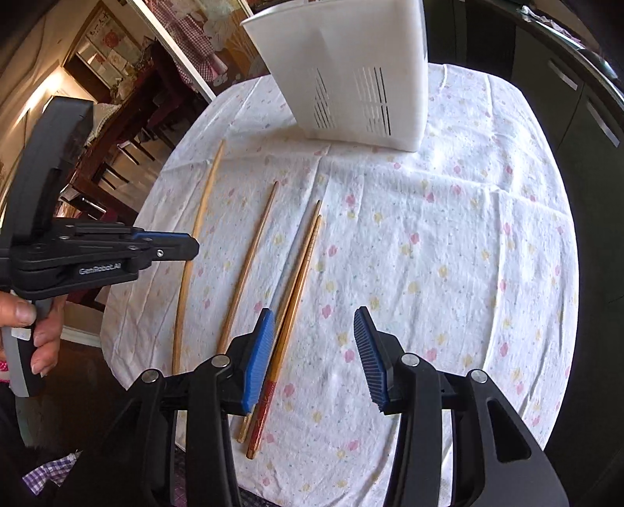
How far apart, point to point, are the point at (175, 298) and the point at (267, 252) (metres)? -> approximately 0.126 metres
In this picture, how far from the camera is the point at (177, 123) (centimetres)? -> approximately 212.3 centimetres
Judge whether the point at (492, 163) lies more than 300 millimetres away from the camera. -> no
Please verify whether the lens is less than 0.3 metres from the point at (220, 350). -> yes
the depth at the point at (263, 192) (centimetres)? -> approximately 24.9 centimetres
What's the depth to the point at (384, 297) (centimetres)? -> approximately 17.2 centimetres
